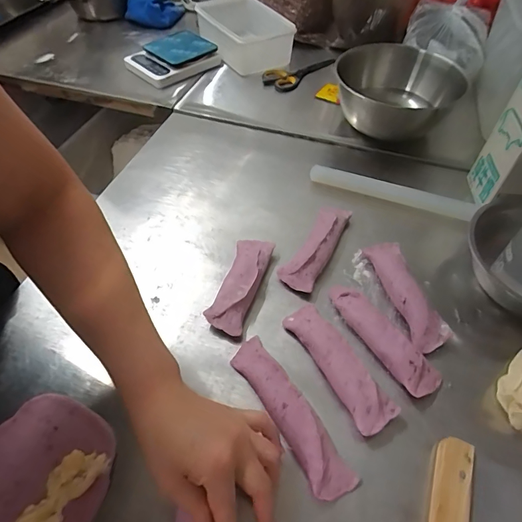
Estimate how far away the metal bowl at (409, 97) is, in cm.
65.9
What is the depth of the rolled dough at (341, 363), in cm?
40.7
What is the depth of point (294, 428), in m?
0.361
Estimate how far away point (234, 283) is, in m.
0.458
